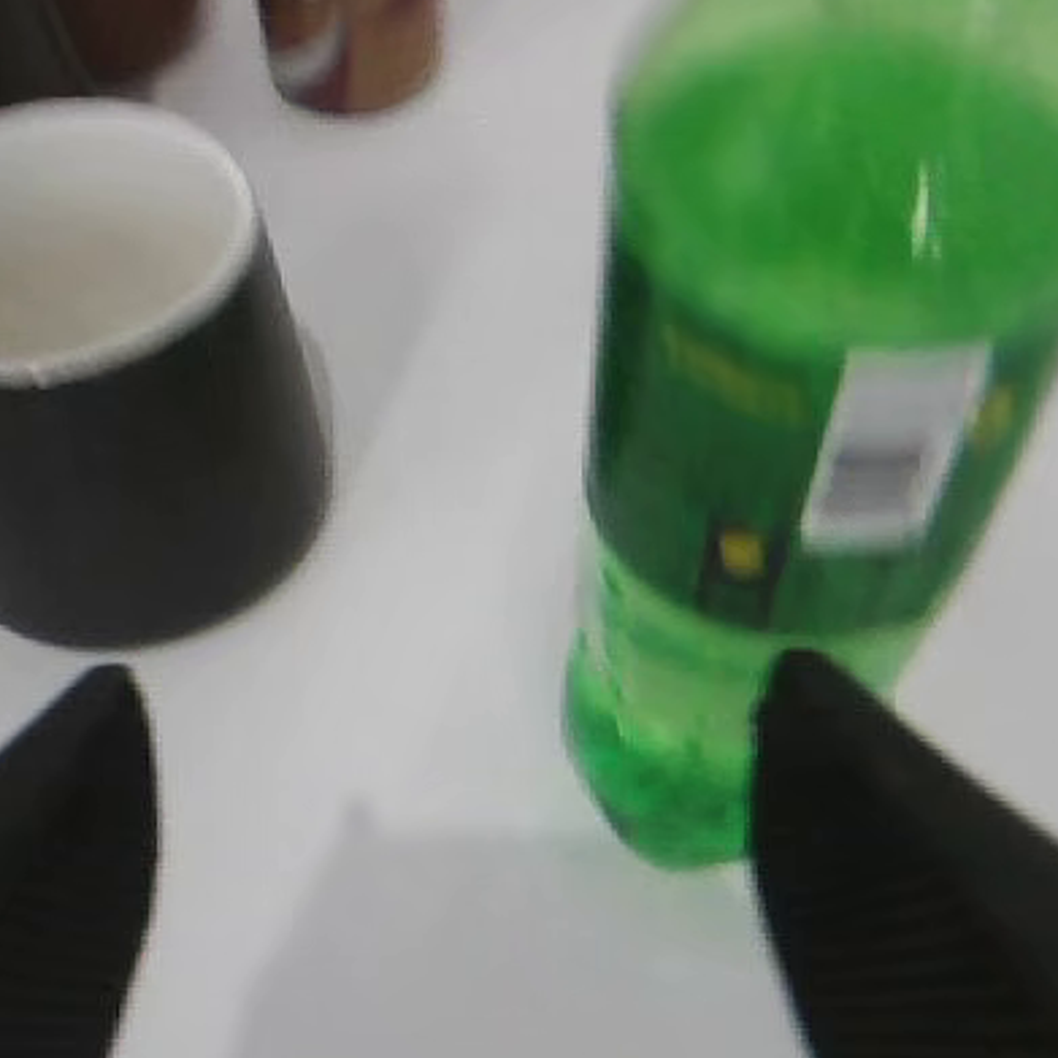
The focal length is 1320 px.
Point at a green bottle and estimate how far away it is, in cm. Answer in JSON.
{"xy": [888, 128], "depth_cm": 13.4}
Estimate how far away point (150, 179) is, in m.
0.238
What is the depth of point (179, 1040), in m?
0.226
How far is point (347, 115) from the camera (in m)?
0.353
